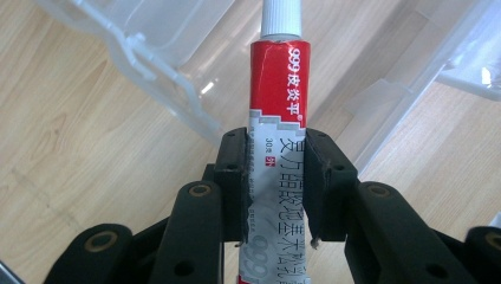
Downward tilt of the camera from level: 85 deg
